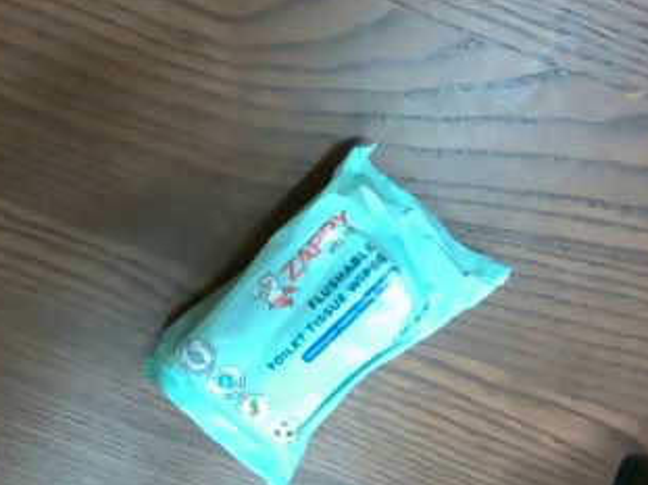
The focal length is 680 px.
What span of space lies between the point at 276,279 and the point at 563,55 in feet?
0.450

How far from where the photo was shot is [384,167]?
27.3 cm

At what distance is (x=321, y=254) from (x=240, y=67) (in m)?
0.079

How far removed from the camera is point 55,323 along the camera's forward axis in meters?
0.280

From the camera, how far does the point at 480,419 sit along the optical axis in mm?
301

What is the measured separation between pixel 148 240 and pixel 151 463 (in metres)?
0.104

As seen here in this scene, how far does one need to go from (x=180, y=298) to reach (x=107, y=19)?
0.115 metres

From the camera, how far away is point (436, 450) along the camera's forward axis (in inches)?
11.94

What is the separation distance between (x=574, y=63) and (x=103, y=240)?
7.74 inches

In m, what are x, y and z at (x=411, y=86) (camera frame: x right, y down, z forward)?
(0.032, -0.060, 0.266)

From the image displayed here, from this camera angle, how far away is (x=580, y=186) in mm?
280

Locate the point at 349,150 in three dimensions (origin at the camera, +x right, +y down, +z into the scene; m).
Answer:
(0.009, -0.036, 0.271)

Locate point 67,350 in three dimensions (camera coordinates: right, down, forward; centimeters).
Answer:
(-11.2, 4.7, 28.3)

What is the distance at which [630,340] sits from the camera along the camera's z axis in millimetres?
296

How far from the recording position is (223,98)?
263 millimetres

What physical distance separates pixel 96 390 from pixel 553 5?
9.48 inches

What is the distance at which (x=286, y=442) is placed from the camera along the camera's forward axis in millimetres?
270

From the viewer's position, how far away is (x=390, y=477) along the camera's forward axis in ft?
1.002
